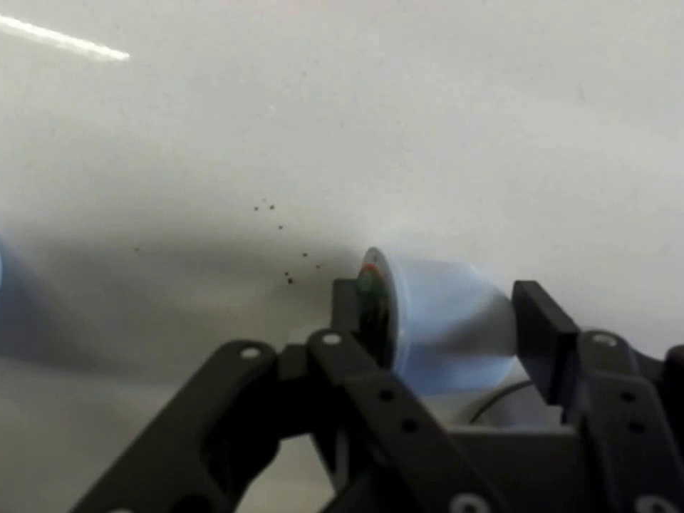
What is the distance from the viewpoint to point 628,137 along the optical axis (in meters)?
0.169

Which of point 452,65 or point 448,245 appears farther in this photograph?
point 448,245

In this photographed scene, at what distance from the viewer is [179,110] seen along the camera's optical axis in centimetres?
15.5

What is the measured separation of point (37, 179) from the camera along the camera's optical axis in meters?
0.160

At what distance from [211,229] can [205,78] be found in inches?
1.84

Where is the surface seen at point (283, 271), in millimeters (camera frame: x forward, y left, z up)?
(179, 20, -5)

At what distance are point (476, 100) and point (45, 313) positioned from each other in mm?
158

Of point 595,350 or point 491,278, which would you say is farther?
point 491,278

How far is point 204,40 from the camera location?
0.148 m

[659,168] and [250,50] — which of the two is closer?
[250,50]

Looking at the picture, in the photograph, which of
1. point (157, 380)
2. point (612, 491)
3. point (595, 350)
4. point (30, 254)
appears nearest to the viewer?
point (612, 491)

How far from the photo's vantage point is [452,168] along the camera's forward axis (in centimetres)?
16.9

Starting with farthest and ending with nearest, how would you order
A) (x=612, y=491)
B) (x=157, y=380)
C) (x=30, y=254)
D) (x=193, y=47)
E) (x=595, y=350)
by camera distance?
1. (x=157, y=380)
2. (x=30, y=254)
3. (x=193, y=47)
4. (x=595, y=350)
5. (x=612, y=491)

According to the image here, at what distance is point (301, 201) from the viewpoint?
16.9 cm

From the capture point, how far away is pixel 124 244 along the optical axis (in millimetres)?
170

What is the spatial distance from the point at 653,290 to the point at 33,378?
0.228m

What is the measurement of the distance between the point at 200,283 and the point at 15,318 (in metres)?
0.064

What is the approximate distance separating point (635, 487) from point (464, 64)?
0.123 metres

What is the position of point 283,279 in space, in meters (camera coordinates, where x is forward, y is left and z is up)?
(0.180, 0.020, -0.008)

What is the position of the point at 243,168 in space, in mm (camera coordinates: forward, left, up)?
(164, 31, 28)

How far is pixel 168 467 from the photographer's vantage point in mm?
84

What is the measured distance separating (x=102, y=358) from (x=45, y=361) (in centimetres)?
2.0

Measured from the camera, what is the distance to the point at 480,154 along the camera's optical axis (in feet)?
0.551
